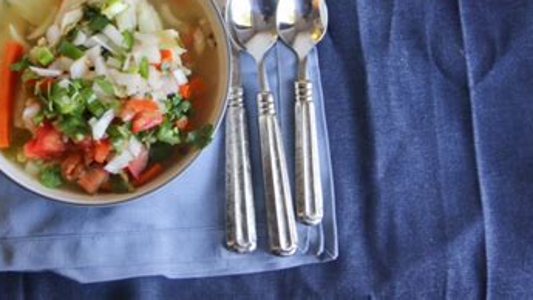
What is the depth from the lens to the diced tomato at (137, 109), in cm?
75.6
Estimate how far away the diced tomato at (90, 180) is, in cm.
76.4
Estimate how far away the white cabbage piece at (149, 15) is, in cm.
79.6
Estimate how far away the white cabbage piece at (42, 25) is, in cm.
79.7
